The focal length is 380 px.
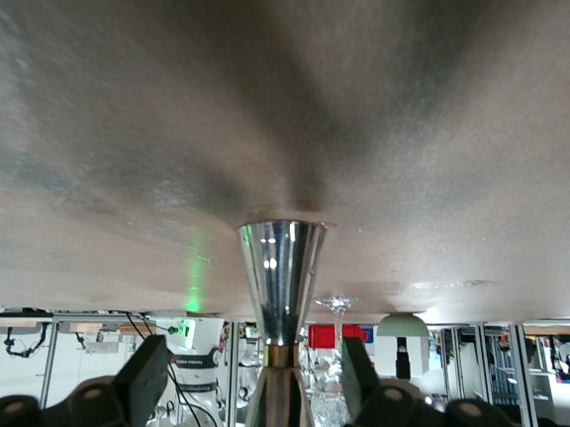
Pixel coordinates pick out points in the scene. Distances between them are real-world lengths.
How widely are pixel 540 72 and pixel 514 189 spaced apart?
6.3 centimetres

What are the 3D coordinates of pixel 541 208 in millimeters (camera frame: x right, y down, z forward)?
(92, -2, 138)

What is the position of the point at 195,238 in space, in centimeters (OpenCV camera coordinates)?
(-4.4, 1.2, 18.6)

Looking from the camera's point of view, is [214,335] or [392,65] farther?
[214,335]

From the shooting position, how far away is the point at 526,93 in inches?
2.85

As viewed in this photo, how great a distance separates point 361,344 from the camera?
14.5 cm

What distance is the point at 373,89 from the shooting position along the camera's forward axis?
0.234 feet

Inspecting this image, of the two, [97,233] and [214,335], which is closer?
[97,233]

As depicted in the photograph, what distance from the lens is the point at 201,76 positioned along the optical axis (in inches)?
2.66

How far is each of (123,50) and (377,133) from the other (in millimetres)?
54

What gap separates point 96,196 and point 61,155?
3.1cm

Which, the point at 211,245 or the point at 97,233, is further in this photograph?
the point at 211,245

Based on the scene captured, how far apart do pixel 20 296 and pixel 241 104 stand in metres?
0.590

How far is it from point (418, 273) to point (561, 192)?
0.575 ft

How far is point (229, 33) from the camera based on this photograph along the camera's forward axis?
0.058m

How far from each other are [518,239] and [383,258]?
7.2 cm

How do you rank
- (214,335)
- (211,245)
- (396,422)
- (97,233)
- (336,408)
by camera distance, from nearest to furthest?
(396,422) → (97,233) → (211,245) → (336,408) → (214,335)

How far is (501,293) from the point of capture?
435 mm

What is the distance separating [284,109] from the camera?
3.06 inches

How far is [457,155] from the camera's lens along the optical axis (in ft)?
0.322

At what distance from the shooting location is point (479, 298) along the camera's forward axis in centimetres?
49.7

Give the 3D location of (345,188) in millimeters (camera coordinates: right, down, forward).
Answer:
(19, -8, 120)

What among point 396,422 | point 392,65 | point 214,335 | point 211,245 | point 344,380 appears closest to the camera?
point 392,65
